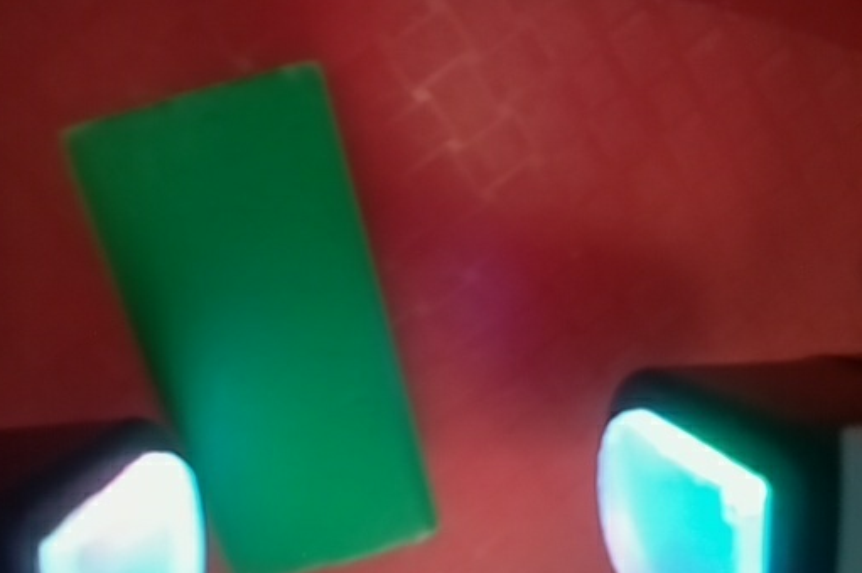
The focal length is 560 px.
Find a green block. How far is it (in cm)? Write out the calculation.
Pixel: (220, 199)
Edges: (147, 362), (380, 295)
Apparent span = √((380 - 147)² + (362 - 295)²) = 242 px
Real span ≈ 3.4 cm
Depth = focal length · real span / apparent span = 560 · 3.4 / 242 = 7.9 cm
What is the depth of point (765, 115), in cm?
8.6
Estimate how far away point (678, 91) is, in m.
0.08
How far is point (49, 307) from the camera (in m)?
0.08
